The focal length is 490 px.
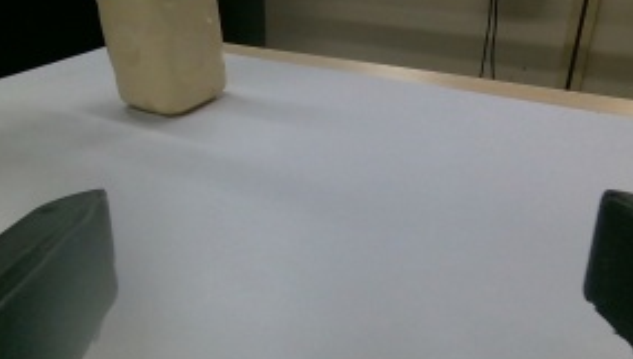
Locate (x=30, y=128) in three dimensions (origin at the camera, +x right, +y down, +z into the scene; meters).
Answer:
(-0.250, -0.045, 0.412)

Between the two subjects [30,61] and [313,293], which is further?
[30,61]

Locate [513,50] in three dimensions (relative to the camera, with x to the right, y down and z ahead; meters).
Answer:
(0.569, -0.374, 1.405)

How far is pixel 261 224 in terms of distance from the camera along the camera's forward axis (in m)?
0.275

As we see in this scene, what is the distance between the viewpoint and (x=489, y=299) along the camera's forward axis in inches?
8.54

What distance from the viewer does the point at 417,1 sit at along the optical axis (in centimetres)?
147.7

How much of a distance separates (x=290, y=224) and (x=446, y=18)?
135.2 cm

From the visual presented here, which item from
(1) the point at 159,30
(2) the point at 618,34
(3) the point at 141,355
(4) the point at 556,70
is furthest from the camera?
(4) the point at 556,70

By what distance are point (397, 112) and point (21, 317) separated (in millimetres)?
365

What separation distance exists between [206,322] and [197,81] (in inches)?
10.15

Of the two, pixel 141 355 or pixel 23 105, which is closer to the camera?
pixel 141 355

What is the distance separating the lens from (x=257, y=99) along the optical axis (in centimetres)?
44.4

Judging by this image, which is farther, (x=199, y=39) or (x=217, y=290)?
(x=199, y=39)

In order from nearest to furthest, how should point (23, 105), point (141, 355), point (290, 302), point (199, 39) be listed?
1. point (141, 355)
2. point (290, 302)
3. point (199, 39)
4. point (23, 105)

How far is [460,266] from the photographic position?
23.7cm

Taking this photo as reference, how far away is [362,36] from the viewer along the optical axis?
1625 millimetres

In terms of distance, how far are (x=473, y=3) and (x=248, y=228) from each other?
134.0cm

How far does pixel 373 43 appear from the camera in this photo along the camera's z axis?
5.298 ft

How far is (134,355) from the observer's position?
7.77 inches

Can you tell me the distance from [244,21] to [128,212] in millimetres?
1189

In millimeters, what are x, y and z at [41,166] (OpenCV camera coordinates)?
(-203, -10, 349)

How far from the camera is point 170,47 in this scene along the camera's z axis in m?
0.386

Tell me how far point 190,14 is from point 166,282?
0.243 meters
